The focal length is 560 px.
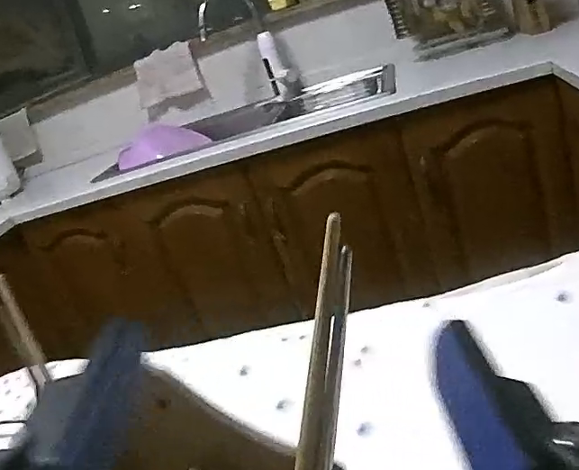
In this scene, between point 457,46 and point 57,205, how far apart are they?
1.153m

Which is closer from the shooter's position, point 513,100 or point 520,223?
point 513,100

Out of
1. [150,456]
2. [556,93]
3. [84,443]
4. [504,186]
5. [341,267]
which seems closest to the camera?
[84,443]

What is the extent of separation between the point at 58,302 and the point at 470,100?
1219 millimetres

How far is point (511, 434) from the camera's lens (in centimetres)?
8.2

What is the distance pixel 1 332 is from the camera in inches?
50.75

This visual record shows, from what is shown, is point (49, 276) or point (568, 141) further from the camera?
point (49, 276)

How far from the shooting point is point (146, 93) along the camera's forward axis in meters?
1.735

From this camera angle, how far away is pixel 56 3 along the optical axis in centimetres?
184.1

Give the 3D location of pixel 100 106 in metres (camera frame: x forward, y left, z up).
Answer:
(1.815, 0.658, 0.438)

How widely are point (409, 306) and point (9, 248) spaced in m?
1.253

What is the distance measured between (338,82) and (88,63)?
0.988 metres

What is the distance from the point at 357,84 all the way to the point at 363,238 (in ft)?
1.452

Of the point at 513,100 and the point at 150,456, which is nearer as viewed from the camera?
the point at 150,456

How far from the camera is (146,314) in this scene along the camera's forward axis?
1457 mm

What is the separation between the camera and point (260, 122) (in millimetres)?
1462

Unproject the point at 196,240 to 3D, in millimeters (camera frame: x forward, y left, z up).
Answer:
(1330, 223, -16)

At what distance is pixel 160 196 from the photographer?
129.7 centimetres

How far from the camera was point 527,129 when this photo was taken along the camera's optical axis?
1.085m

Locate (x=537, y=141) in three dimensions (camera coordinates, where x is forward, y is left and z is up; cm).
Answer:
(109.2, -53.0, 19.0)

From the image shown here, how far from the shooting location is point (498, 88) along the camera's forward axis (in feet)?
3.490

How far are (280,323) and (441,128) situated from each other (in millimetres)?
622

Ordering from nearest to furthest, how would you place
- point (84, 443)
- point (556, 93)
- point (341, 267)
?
point (84, 443) → point (341, 267) → point (556, 93)
